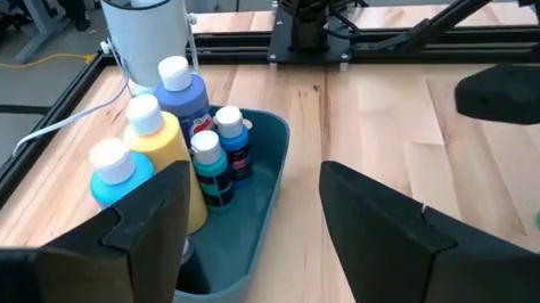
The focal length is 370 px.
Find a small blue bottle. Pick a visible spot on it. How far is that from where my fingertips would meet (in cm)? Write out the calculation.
Where the fingertips would meet: at (258, 180), depth ≈ 11.0 cm
Small blue bottle: at (123, 168), depth ≈ 26.8 cm
Forward = object depth - fingertip depth = 26.8 - 11.0 = 15.8 cm
Right of the fingertips ≈ -8.3 cm
Down from the fingertips ≈ 1.9 cm
Distance = sqrt(forward^2 + right^2 + down^2) = sqrt(15.8^2 + (-8.3)^2 + 1.9^2) = 17.9 cm
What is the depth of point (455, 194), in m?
0.38
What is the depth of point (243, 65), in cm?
61.3
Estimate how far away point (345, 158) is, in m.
0.44
